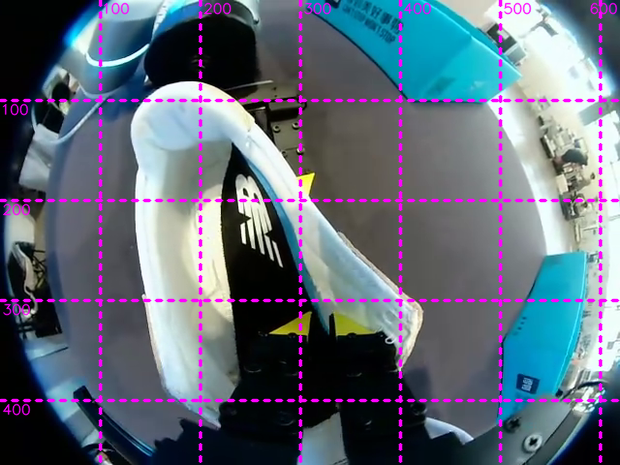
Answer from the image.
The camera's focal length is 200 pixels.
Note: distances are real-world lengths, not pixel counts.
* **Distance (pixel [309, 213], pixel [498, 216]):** 31.4 cm
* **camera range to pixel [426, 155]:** 20.8 cm
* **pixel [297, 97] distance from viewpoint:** 11.9 cm
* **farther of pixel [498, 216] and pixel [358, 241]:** Pixel [498, 216]
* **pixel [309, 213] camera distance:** 8.8 cm
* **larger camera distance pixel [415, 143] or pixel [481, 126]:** Pixel [481, 126]
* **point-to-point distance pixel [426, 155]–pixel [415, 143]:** 2.0 cm
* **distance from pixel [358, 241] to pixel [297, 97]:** 12.8 cm
